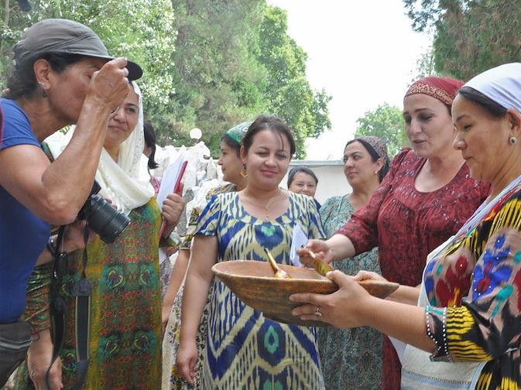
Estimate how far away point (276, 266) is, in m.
2.25
